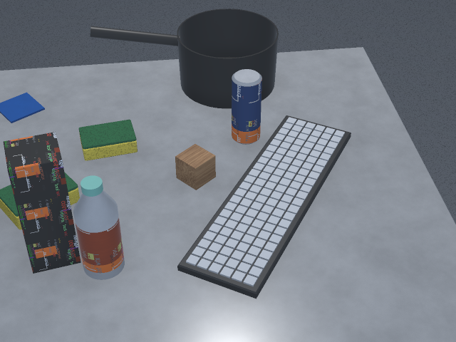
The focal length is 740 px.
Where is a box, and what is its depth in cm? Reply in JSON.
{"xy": [42, 201], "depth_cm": 103.7}
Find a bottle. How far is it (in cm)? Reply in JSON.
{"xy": [98, 231], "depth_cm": 104.3}
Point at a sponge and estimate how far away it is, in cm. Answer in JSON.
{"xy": [107, 140], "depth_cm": 132.0}
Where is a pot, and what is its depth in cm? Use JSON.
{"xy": [214, 41], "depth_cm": 157.0}
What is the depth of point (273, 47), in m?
1.42
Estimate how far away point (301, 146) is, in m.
1.33
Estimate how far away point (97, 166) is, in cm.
131.4
